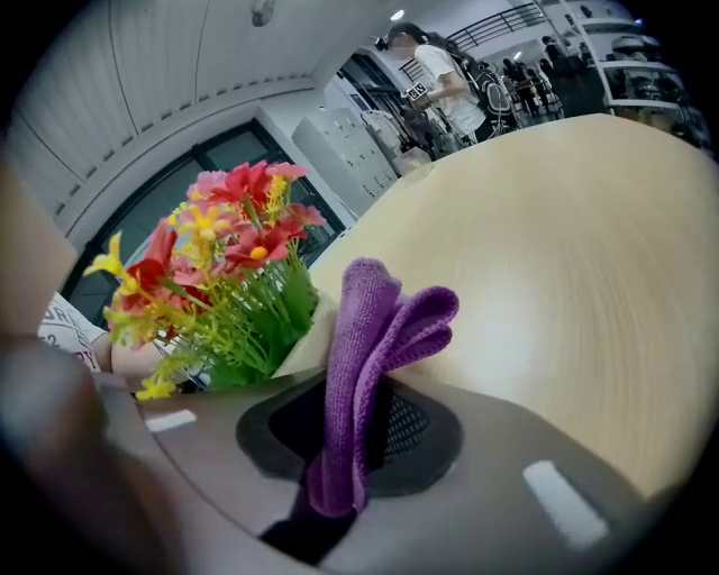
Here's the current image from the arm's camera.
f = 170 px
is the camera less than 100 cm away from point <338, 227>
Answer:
no
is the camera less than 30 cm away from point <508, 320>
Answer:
yes
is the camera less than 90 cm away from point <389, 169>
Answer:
no
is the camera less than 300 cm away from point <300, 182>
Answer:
yes
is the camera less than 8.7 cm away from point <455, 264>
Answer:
no
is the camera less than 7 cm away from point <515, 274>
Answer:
no
